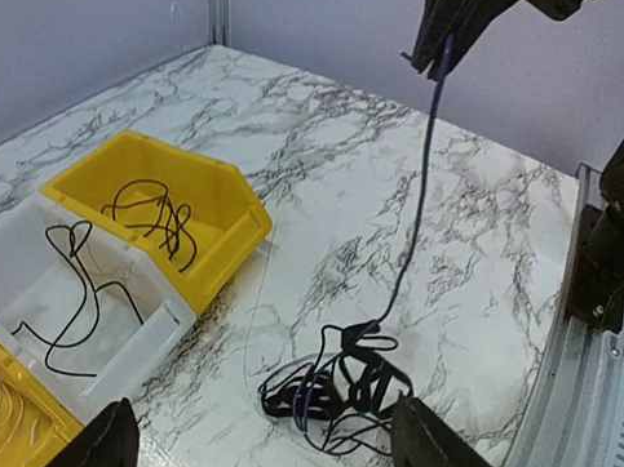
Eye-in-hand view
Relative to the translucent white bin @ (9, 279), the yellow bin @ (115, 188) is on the right in the image.
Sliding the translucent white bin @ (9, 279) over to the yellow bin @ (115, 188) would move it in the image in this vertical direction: up.
